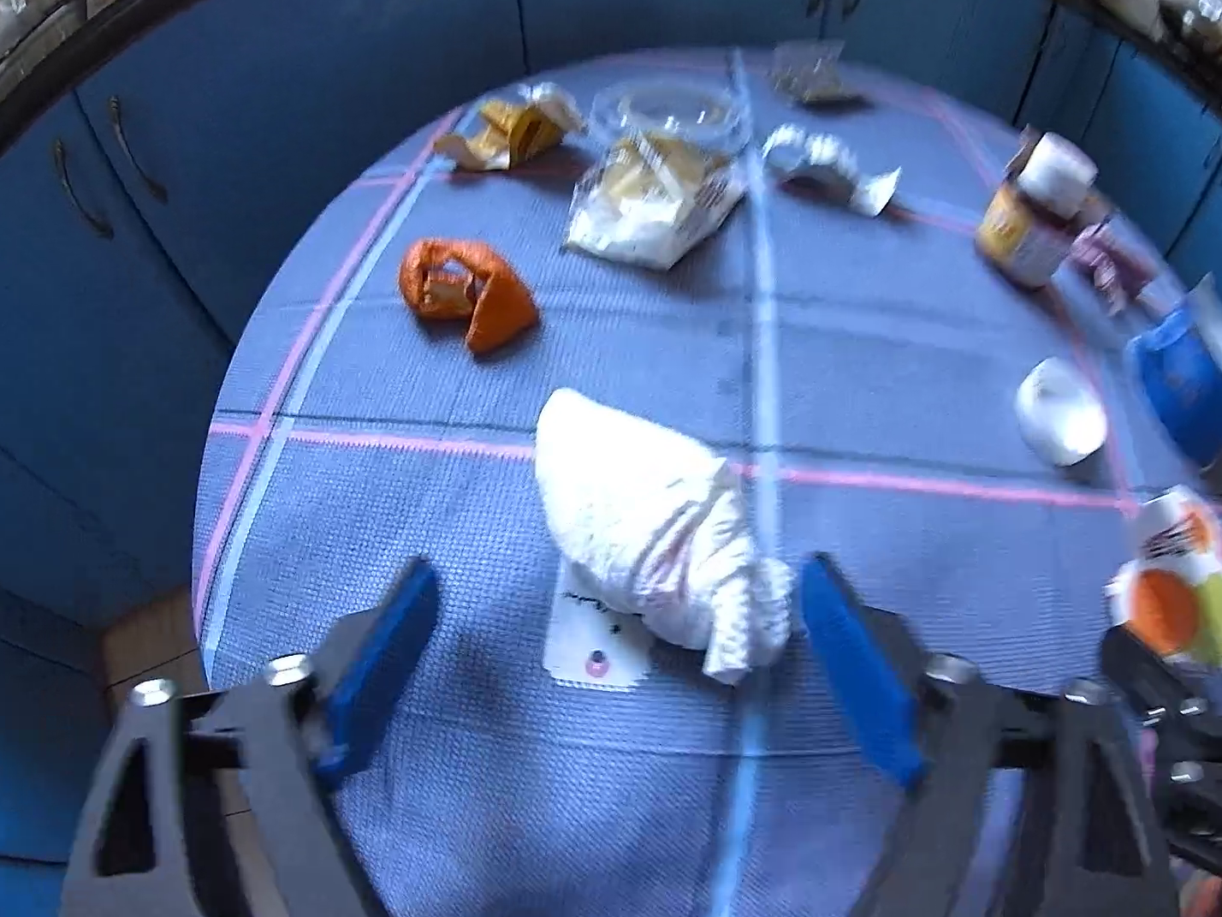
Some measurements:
> Zoomed in at the bottom of this image and scrolling up, which of the crushed pale wrapper at pixel (656,194) or the white tissue at pixel (643,508) comes into view first?
the white tissue
> Which side of the photo, top or bottom, should a crop start from so that the crushed pale wrapper at pixel (656,194) disappears before the white tissue at pixel (643,508)?
top
> For a time-of-flight sensor at the lens, would the white tissue at pixel (643,508) or the crushed pale wrapper at pixel (656,194) return its echo earlier? Answer the white tissue at pixel (643,508) or the crushed pale wrapper at pixel (656,194).
the white tissue
